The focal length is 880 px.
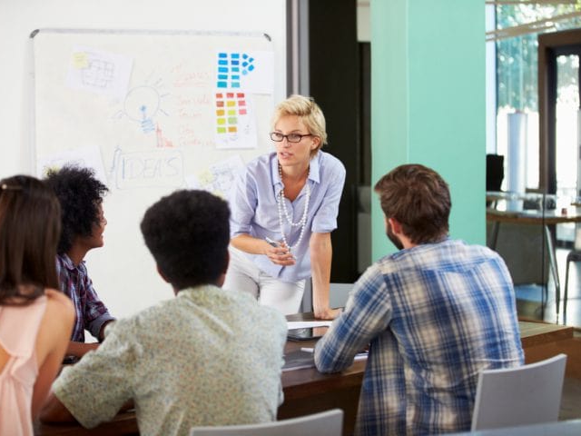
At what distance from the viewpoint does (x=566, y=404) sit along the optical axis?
4632 millimetres

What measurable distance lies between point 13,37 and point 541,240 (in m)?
3.14

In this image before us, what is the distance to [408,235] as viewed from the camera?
7.34 ft

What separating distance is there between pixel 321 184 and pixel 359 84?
6.17 ft

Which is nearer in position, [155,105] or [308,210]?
[308,210]

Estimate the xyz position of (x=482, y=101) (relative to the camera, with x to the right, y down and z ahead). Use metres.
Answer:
(1.00, -0.61, 4.57)

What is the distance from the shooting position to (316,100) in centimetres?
525

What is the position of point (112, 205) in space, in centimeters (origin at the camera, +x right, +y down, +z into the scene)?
(-94, -6, 463)

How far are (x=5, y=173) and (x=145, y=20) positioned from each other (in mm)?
1082

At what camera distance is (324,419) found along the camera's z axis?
1.76m

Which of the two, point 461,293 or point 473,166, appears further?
point 473,166

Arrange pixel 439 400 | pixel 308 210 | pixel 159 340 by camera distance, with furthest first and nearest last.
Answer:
pixel 308 210
pixel 439 400
pixel 159 340

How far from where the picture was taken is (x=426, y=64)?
4400 millimetres

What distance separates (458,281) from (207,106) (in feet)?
9.11

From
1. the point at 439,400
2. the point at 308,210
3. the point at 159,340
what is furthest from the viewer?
the point at 308,210

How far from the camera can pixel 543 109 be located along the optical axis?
5046mm

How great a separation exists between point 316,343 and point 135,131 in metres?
2.36

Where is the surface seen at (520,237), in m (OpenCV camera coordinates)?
(1.36, 0.12, 5.20)

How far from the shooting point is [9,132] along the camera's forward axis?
14.8 ft

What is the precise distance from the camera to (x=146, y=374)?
1.79 meters

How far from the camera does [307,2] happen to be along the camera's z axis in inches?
204

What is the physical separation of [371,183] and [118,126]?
1.49 meters

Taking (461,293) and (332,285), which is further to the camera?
(332,285)
